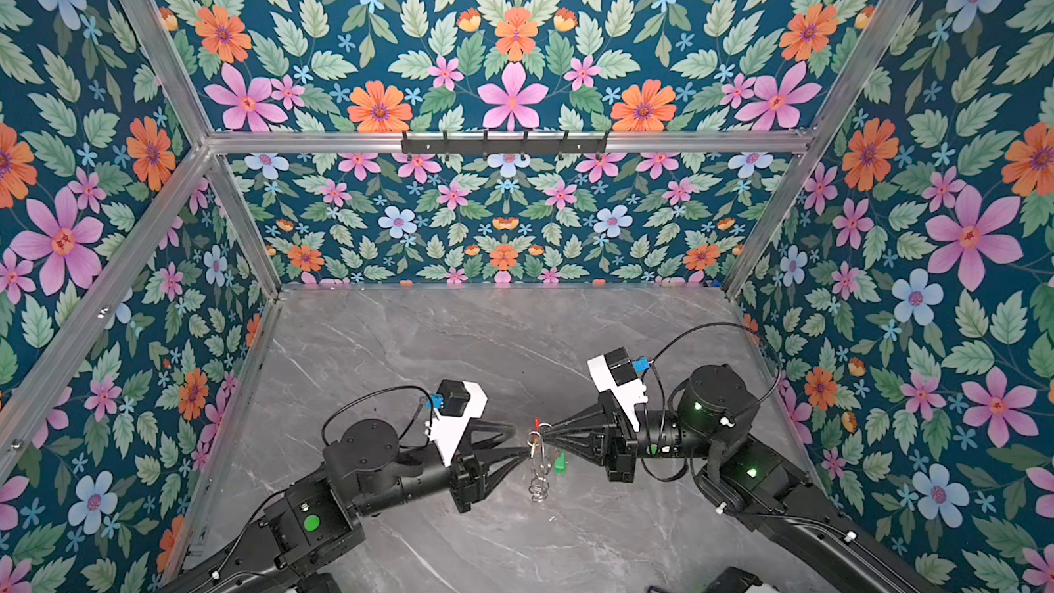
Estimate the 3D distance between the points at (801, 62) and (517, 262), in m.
0.671
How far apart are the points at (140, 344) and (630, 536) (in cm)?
90.3
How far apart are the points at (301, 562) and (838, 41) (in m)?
1.132
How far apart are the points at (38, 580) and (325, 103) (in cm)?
84.8
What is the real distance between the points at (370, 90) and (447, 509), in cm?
78.0
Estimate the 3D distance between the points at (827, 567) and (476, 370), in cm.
70.5
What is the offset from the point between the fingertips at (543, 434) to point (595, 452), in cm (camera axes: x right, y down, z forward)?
6.1, 1.9, -1.4
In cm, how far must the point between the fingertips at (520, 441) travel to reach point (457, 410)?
12.0
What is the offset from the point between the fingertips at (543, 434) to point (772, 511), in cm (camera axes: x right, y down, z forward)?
21.8, 5.6, -10.4
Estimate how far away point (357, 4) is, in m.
0.773
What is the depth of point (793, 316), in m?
1.045
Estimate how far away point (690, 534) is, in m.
0.852
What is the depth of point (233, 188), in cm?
103.5
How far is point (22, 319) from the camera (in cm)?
60.0
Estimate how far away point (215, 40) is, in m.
0.820
